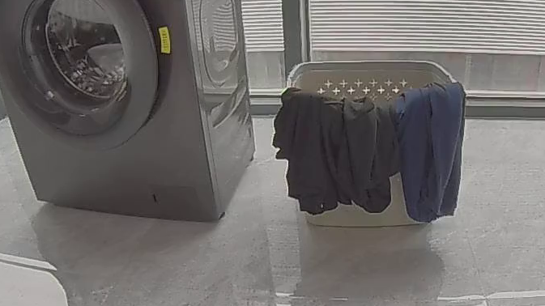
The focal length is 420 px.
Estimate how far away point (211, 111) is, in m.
0.96
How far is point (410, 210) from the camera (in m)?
0.92
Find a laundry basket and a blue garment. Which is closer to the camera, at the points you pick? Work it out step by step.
Laundry basket: at (383, 82), depth ≈ 110.0 cm
Blue garment: at (432, 116), depth ≈ 83.6 cm
Compare the depths: 83.6 < 110.0
Closer to the camera: blue garment
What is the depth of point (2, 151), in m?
1.44
